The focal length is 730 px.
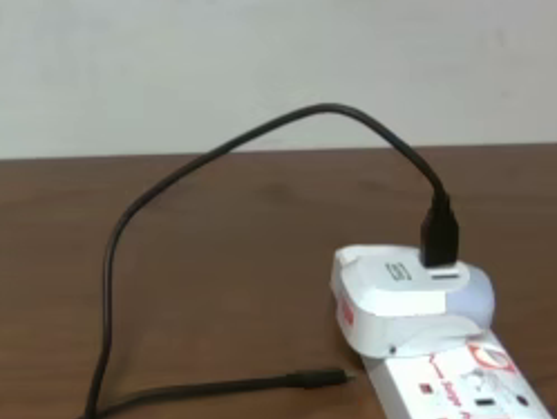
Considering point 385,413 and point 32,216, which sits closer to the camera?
point 385,413

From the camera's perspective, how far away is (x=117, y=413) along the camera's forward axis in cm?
33.2

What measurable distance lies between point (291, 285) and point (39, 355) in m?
0.155

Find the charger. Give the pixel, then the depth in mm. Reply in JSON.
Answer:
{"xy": [410, 290], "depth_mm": 359}

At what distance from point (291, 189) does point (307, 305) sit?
0.496 ft

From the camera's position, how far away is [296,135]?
622 mm

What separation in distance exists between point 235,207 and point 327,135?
0.135 m

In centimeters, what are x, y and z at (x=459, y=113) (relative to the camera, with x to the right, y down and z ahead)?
(14.7, -7.8, 63.7)

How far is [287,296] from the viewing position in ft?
1.397

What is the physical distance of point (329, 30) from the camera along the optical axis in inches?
23.11

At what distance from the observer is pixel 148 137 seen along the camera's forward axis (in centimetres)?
60.1

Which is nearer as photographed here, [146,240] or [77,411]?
[77,411]

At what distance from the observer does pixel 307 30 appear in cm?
58.4

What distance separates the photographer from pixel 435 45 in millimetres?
607

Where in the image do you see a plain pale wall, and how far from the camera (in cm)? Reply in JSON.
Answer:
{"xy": [133, 3], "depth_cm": 55.1}

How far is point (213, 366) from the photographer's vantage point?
1.205 ft

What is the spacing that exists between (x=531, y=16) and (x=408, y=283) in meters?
0.336

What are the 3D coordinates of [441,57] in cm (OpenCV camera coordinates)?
(12.6, -11.9, 61.2)

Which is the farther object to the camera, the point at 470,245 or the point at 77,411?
the point at 470,245
